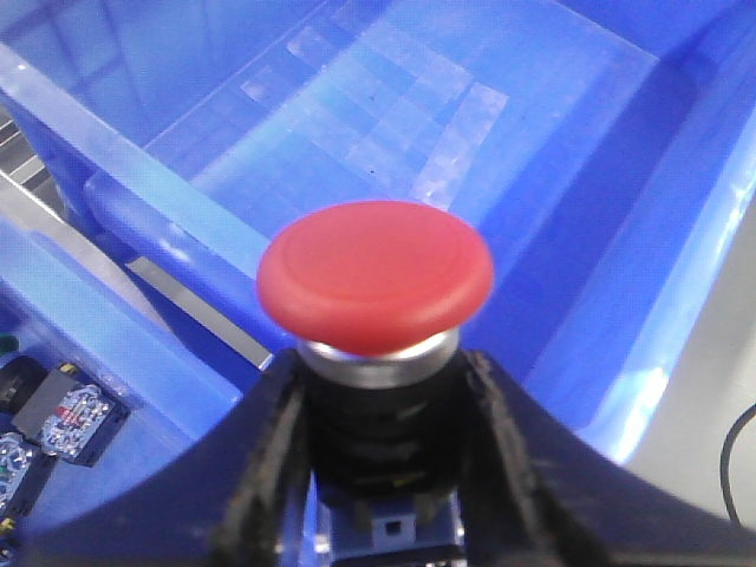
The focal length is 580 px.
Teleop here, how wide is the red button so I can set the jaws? Roughly 38 mm.
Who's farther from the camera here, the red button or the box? The box.
